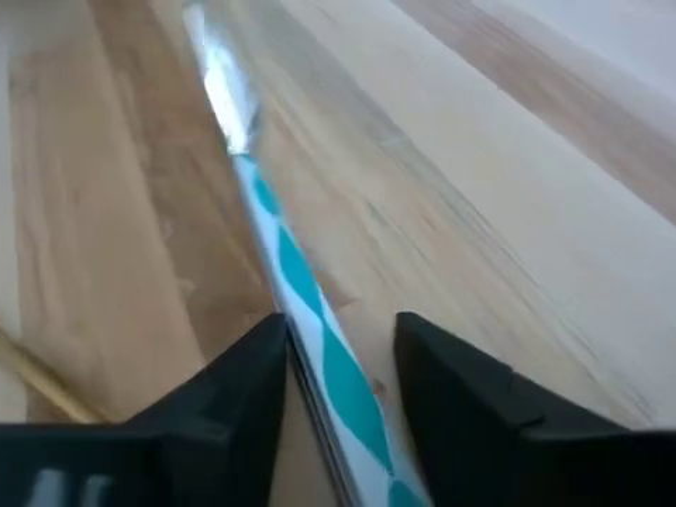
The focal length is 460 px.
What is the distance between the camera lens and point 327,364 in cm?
9.4

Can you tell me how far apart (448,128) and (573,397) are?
0.270ft

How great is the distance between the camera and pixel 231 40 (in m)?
0.165

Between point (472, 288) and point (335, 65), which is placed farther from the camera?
point (335, 65)

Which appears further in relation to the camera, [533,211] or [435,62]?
[435,62]

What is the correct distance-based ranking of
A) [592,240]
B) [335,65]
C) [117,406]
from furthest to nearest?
[335,65], [592,240], [117,406]

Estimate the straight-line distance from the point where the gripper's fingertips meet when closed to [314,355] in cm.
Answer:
1.6

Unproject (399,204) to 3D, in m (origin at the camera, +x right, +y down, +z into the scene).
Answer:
(0.016, -0.013, 0.125)

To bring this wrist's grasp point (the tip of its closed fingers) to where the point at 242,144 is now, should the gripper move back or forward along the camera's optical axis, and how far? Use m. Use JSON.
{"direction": "forward", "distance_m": 0.025}

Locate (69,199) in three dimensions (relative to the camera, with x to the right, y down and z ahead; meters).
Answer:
(-0.077, -0.016, 0.125)

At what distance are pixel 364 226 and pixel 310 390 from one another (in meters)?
0.046

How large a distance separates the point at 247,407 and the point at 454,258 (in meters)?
0.070

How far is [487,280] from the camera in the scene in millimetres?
112

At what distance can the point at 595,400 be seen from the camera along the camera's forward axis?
96 millimetres

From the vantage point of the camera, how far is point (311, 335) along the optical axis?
0.098 meters

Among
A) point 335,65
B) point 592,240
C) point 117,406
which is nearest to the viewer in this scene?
point 117,406

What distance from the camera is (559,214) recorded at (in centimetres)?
12.2

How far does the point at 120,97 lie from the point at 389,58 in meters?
0.095

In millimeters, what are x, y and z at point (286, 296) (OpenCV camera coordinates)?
(-12, 10, 105)

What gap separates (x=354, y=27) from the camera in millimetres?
174

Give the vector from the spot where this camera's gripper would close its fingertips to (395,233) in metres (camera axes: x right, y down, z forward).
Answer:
(0.013, -0.025, 0.010)

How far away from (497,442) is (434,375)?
0.067ft

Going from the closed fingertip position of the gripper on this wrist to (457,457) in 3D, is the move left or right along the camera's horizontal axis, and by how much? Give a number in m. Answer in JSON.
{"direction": "right", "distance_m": 0.018}

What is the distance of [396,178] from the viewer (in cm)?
13.0

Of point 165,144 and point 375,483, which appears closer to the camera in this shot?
point 375,483

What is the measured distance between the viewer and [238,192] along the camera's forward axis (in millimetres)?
124

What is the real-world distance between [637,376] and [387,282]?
5.5 cm
